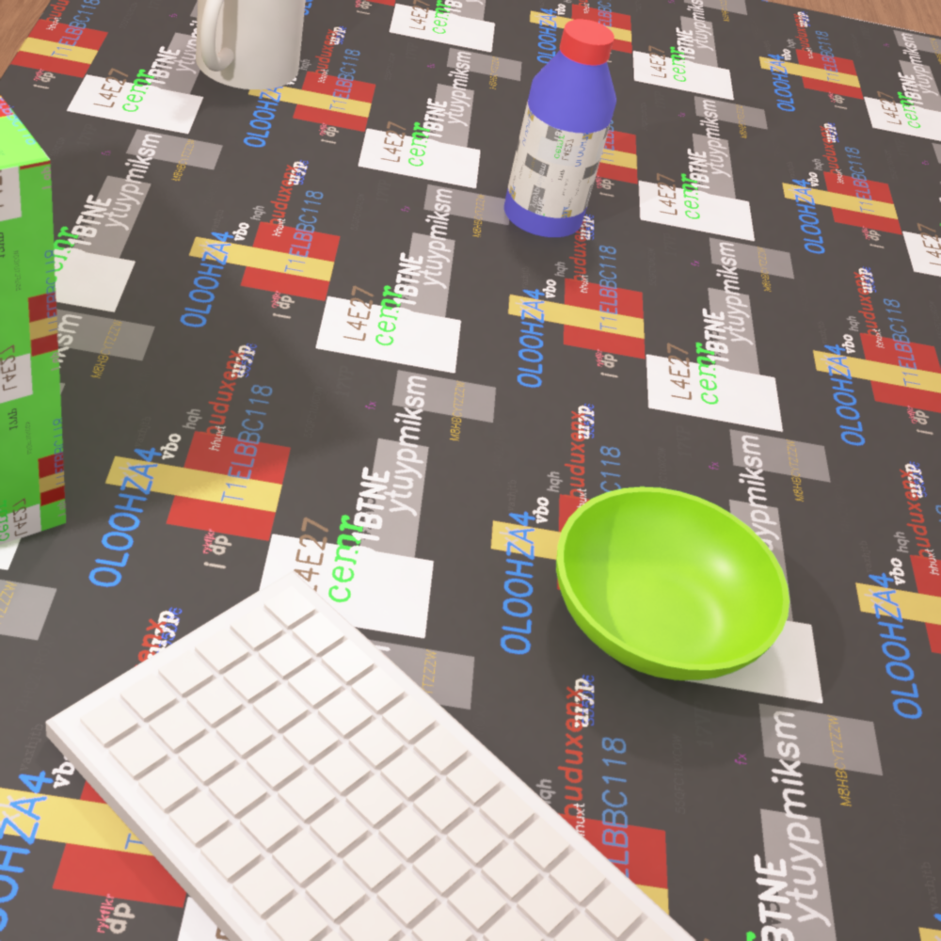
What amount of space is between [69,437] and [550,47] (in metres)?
0.555

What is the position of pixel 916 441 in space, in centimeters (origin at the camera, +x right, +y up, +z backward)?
(25.7, 1.7, -79.0)

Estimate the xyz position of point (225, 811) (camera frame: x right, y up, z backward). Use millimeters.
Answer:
(-95, -132, -529)

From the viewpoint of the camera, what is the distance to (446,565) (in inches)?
25.92

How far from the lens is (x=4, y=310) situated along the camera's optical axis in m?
0.532

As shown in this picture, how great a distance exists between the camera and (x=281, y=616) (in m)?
0.597

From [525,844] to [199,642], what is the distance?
0.162m

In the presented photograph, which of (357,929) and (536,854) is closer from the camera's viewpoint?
(357,929)

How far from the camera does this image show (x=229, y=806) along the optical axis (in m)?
0.528

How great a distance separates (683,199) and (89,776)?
1.903 ft

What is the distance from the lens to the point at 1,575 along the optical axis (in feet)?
1.993

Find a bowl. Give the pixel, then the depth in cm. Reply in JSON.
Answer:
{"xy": [671, 583], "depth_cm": 67.0}

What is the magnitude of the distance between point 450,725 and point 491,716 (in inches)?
1.19

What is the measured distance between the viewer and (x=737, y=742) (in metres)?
0.614

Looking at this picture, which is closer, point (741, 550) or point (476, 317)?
point (741, 550)

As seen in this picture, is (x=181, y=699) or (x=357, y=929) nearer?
(x=357, y=929)

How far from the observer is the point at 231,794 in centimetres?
53.2

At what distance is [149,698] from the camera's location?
55.6 centimetres
